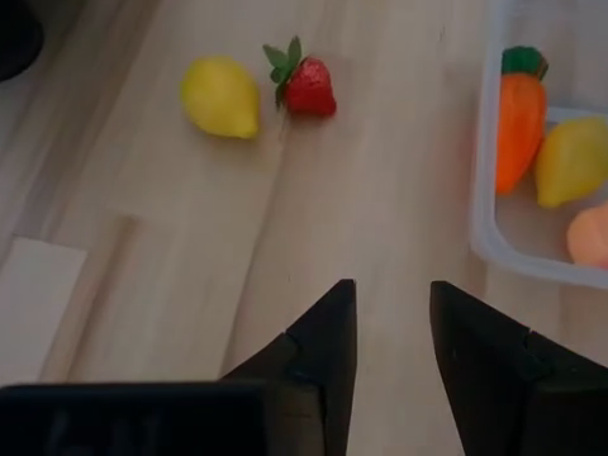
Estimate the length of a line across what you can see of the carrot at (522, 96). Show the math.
True span ≈ 8.3 cm
Edges: (519, 180), (525, 45)
Apparent span = √((525 − 519)² + (180 − 45)²) = 135 px
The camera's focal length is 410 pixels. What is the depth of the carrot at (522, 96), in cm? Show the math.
Depth = focal length × true span / apparent span = 410 × 8.3 / 135 = 25.2 cm
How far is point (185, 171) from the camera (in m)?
0.257
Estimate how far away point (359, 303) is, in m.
0.244
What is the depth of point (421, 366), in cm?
23.7
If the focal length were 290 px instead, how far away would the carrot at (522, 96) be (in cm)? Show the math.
Depth = focal length × true span / apparent span = 290 × 8.3 / 135 = 17.8 cm
